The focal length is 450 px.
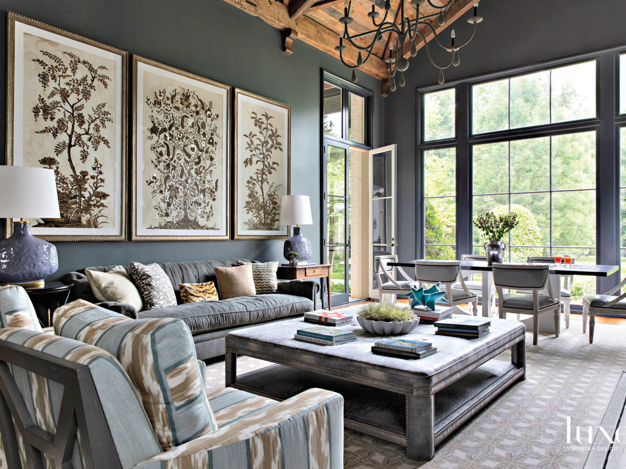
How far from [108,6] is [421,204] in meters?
5.21

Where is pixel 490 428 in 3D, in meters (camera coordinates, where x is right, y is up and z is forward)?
(0.94, -1.03, 2.38)

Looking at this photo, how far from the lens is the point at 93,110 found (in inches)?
142

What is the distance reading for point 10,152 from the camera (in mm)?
3111

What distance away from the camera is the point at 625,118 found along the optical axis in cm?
575

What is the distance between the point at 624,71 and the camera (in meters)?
5.78

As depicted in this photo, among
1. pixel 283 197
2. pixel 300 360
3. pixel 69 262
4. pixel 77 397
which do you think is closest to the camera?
pixel 77 397

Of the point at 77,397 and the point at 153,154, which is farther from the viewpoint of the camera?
the point at 153,154

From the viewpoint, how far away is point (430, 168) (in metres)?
7.24

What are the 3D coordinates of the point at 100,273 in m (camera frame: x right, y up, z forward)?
(-1.60, -0.29, 3.30)

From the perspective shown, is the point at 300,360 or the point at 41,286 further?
the point at 41,286

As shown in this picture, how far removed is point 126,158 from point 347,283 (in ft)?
12.4

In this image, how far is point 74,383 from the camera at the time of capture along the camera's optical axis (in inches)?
33.6

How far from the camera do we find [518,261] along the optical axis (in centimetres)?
647

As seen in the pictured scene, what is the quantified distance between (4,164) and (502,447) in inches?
141

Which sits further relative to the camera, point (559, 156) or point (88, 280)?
point (559, 156)

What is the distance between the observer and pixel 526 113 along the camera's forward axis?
643 centimetres

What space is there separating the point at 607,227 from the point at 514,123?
6.14 ft

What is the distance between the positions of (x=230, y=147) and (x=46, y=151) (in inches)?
74.8

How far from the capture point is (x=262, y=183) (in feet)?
17.1

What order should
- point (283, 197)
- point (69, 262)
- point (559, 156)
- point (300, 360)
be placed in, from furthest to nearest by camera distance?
1. point (559, 156)
2. point (283, 197)
3. point (69, 262)
4. point (300, 360)

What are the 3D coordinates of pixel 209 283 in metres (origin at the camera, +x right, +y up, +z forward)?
(-0.95, -0.45, 4.07)

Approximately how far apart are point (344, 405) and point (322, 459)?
1.06 meters
